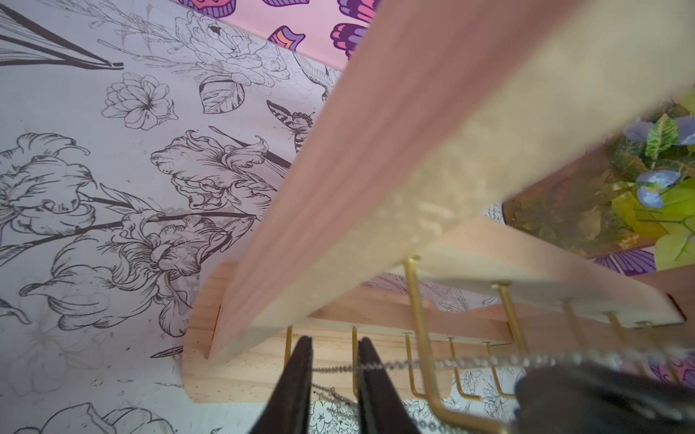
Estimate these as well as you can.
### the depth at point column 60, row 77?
20.3 cm

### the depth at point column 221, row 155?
24.4 cm

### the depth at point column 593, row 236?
38.5 cm

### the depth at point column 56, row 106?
19.3 cm

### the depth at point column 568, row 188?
40.7 cm

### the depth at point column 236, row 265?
19.9 cm

